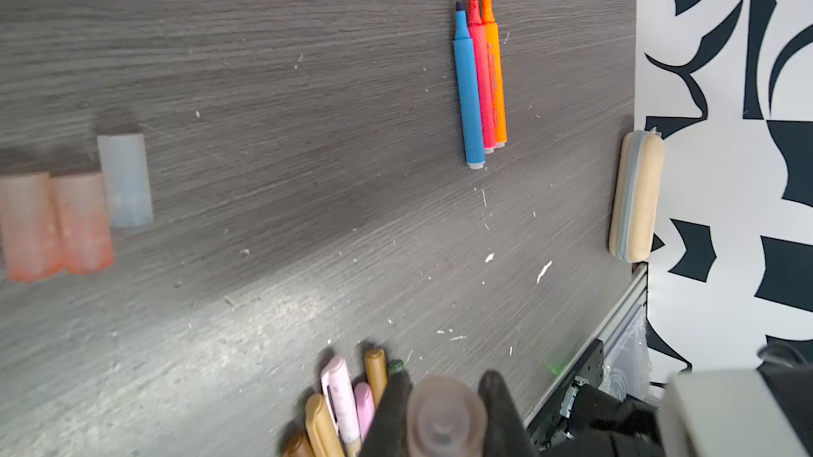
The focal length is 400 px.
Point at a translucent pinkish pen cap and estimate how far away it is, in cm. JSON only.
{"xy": [20, 194], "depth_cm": 14.4}
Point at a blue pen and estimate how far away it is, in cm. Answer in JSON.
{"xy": [465, 47], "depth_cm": 30.8}
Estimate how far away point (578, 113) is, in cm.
48.5
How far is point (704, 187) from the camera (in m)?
0.64
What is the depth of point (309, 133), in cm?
23.6
